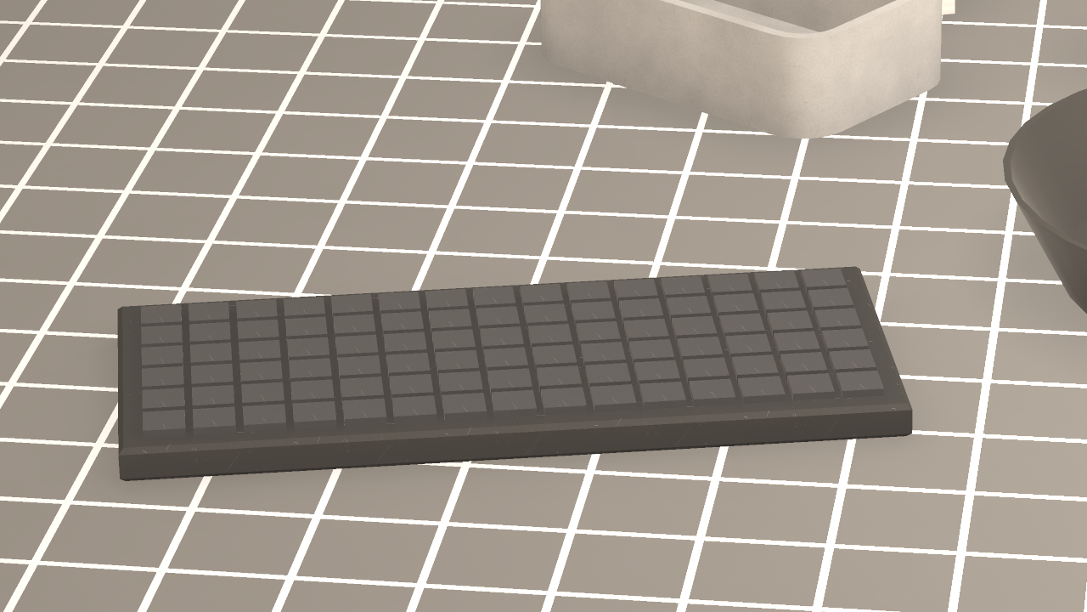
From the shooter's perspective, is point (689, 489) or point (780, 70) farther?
point (780, 70)

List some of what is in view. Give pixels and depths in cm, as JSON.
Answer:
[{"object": "keyboard", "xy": [503, 373], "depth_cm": 169.8}]

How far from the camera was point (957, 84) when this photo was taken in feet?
6.559

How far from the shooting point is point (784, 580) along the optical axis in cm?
157.8

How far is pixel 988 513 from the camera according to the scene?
5.322 feet

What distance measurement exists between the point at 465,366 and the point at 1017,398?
0.214 meters

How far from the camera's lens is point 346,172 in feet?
6.301

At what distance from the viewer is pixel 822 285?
1765 mm

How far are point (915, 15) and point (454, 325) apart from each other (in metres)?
0.336

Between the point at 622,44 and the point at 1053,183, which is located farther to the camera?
the point at 622,44

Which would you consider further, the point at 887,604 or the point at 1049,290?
the point at 1049,290

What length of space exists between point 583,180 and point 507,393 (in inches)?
9.64

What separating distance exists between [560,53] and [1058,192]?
0.287 m

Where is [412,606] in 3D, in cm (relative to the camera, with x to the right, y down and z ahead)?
(-4.7, 10.7, 156.7)

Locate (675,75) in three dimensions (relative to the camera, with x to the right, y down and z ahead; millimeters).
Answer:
(59, -104, 1979)

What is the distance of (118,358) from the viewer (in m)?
1.727

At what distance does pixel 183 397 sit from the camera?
168.4 cm

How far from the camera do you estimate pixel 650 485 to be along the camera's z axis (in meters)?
1.647
